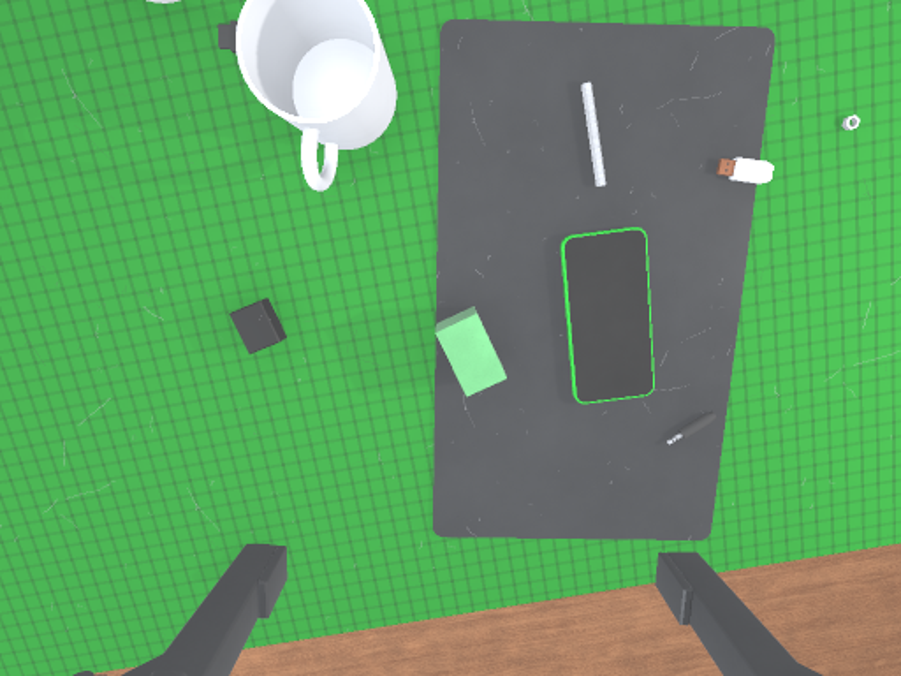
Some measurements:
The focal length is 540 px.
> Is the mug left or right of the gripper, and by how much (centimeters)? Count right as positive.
-10.5
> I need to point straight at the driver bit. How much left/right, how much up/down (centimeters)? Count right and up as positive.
11.1, 17.5
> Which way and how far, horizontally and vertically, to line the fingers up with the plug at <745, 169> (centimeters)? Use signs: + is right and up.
23.5, 14.9
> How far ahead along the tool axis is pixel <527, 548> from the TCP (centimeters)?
33.0
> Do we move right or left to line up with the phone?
right
